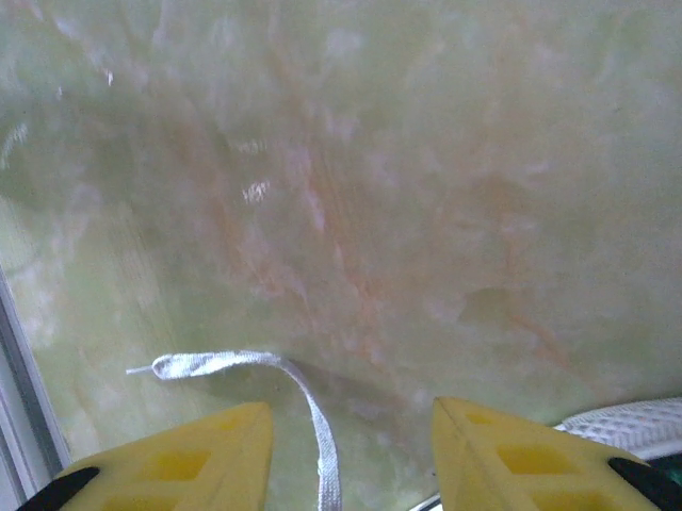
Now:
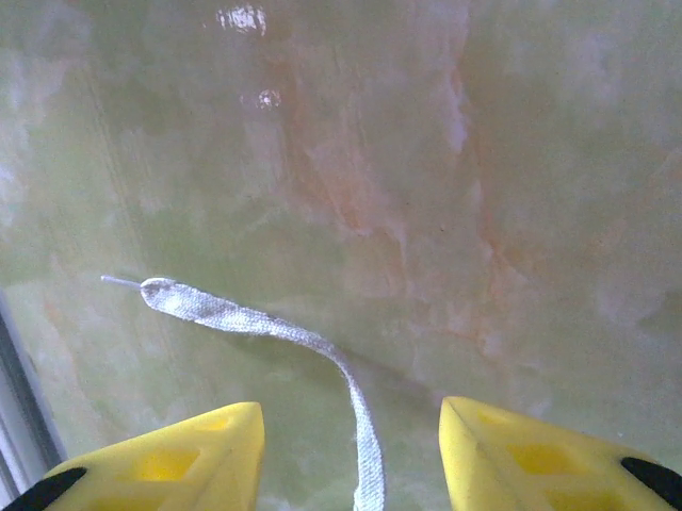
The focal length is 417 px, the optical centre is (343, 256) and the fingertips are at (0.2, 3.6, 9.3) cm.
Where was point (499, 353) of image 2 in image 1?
[382, 361]
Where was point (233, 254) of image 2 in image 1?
[203, 325]
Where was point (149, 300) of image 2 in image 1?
[160, 374]
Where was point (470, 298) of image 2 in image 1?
[353, 325]
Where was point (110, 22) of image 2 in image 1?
[113, 190]
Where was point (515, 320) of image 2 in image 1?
[385, 334]
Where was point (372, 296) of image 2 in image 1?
[294, 336]
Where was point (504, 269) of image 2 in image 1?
[368, 300]
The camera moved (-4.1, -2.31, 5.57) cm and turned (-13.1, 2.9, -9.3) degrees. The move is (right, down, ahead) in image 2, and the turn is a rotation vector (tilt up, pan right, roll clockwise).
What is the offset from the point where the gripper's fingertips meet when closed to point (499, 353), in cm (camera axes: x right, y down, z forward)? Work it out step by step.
Match in image 1: (382, 361)
Lens distortion: small
With the camera's turn undone = (382, 361) rotated by (13.1, -2.9, 9.3) degrees = (351, 267)
Shift in x = 351 - 499 = -148 px
Pixels from centre = 351 - 343 = 8 px
Depth = (focal length * move right - pixels from centre * move ahead) / shift = (417 * (-4.1) - 8 * 5.57) / (-148) = (-1709.7 - 44.56) / (-148) = -1754.26 / (-148) = 11.9 cm
Right of the camera = (x - centre x) * depth / focal length = (499 - 343) * 11.9 / 417 = 4.5 cm
Down from the camera = (y - centre y) * depth / focal length = (353 - 256) * 11.9 / 417 = 2.8 cm
Offset = (right, down, depth) - fingertips = (4.5, 2.8, 11.9) - (0.2, 3.6, 9.3) = (4.3, -0.8, 2.6) cm
If I closed now, would that point be between the fingertips? no
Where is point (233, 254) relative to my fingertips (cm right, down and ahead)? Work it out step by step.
Match in image 1: (203, 325)
Lens distortion: small
With the camera's turn undone = (203, 325) rotated by (13.1, -2.9, 9.3) degrees = (178, 204)
Shift in x = 178 - 233 = -55 px
Pixels from centre = 178 - 343 = -165 px
Depth = (focal length * move right - pixels from centre * move ahead) / shift = (417 * (-4.1) - (-165) * 5.57) / (-55) = (-1709.7 - (-919.05)) / (-55) = -790.65 / (-55) = 14.4 cm
Right of the camera = (x - centre x) * depth / focal length = (233 - 343) * 14.4 / 417 = -3.8 cm
Down from the camera = (y - centre y) * depth / focal length = (254 - 256) * 14.4 / 417 = -0.1 cm
Offset = (right, down, depth) - fingertips = (-3.8, -0.1, 14.4) - (0.2, 3.6, 9.3) = (-4.0, -3.7, 5.1) cm
If I closed now, would that point be between the fingertips? no
